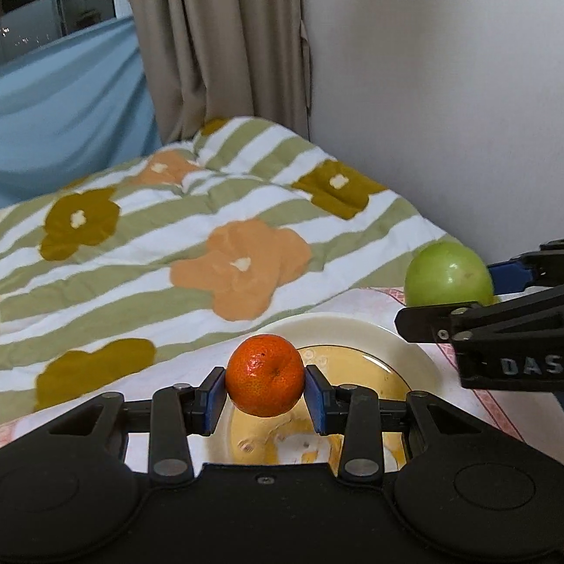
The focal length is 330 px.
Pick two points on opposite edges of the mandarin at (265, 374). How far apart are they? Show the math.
True span ≈ 3.8 cm
Edge pixels: (265, 334), (265, 417)
Span in the image = 417 - 334 = 83 px
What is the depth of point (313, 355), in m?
0.290
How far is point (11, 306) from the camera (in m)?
0.572
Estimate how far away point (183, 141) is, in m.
1.082
